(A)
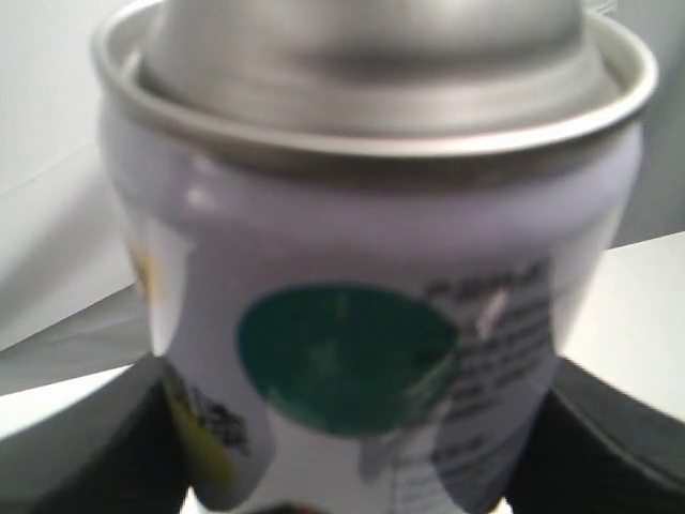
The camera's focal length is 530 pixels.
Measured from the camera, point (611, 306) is 21.5 in away.
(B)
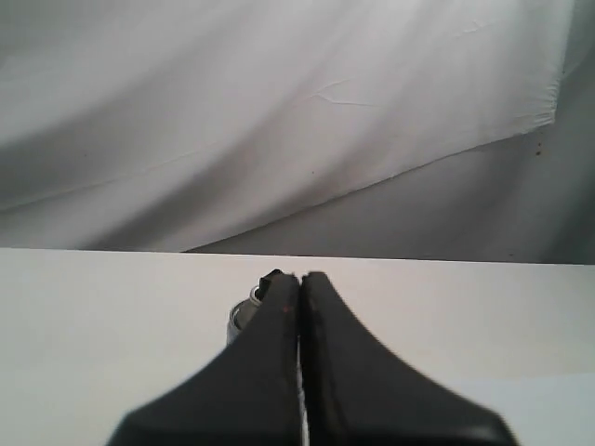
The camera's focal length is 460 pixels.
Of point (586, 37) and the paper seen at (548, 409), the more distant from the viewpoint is point (586, 37).
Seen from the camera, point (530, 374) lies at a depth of 19.1 in.
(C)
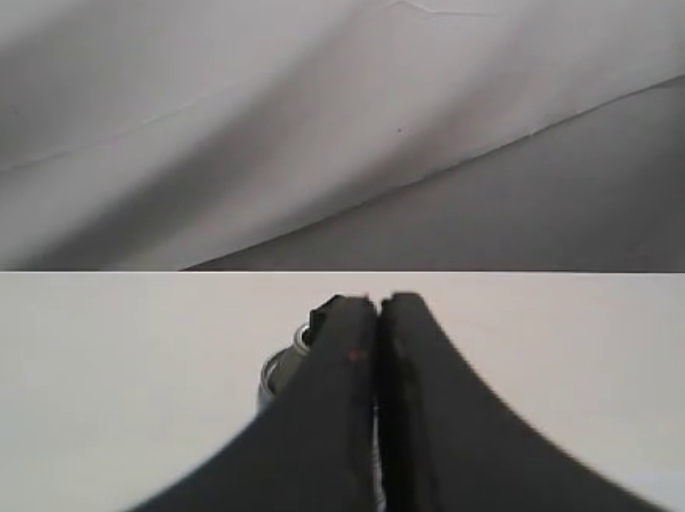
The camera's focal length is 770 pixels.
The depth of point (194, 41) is 34.5 in.
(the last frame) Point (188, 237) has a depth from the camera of 38.7 in.
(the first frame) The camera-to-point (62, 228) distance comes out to 26.7 in.
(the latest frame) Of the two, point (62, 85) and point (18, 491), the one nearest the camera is point (18, 491).
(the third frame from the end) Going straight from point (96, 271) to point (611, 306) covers 25.2 in.
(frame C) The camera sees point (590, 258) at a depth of 42.2 in.
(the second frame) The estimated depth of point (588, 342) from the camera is 21.7 in.
